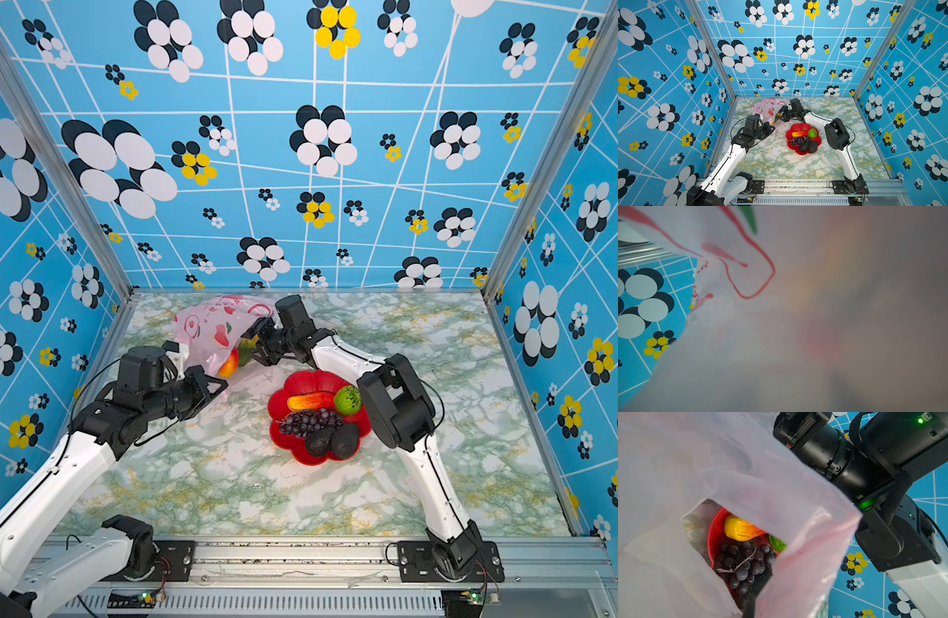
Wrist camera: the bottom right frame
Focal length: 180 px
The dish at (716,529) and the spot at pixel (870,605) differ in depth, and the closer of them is the dish at (716,529).
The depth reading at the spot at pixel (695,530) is 0.273 metres.
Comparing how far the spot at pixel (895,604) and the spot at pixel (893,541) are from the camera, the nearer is the spot at pixel (893,541).
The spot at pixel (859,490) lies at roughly 0.211 metres from the camera.
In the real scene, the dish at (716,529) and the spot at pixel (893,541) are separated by 0.219 metres, point to point.
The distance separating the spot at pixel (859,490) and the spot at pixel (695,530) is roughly 0.229 metres.
